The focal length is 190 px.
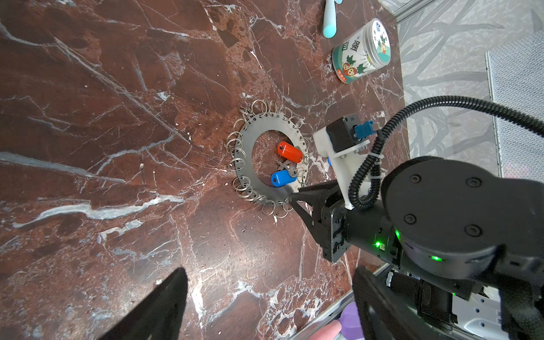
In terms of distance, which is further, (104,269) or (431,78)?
(431,78)

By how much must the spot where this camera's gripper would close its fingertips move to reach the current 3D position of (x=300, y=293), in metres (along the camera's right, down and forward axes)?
(0.051, 0.147, 0.230)

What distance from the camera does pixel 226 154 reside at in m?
0.26

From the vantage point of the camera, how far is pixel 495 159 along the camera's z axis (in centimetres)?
54.4

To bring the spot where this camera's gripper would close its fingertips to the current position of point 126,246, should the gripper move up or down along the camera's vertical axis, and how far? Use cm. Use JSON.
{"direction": "down", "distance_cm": 2.3}

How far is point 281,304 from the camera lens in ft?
0.98

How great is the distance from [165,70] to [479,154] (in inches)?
32.44

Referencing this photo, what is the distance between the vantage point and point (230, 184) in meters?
0.26

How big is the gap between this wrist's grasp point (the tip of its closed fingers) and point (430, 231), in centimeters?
9.8

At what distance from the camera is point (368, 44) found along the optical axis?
1.176ft

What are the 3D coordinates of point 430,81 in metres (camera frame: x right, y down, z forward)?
(0.540, -0.277, 0.646)

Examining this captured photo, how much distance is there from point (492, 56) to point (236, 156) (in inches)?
26.13

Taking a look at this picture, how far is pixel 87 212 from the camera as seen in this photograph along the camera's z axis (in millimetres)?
179

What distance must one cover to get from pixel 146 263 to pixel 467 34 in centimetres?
93.5

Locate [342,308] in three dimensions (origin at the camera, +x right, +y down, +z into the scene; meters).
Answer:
(0.143, 0.262, 0.383)

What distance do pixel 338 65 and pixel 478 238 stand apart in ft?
1.30

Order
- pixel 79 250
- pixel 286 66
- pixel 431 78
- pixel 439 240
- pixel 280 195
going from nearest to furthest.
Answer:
pixel 439 240
pixel 79 250
pixel 280 195
pixel 286 66
pixel 431 78

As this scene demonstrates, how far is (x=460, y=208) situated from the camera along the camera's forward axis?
11.0 centimetres

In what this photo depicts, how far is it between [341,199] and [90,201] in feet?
0.83

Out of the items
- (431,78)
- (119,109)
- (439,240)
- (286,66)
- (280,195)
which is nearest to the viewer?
(439,240)

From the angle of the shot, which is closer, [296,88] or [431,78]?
[296,88]

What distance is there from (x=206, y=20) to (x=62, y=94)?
18.3 centimetres

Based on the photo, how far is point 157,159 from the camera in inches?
8.46

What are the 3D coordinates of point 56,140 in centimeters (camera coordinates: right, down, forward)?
(-19.2, -2.4, 17.0)

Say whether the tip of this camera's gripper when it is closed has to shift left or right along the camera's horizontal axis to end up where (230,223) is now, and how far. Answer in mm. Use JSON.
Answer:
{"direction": "left", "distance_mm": 54}

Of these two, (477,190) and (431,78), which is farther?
(431,78)

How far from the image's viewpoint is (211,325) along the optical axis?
9.33 inches
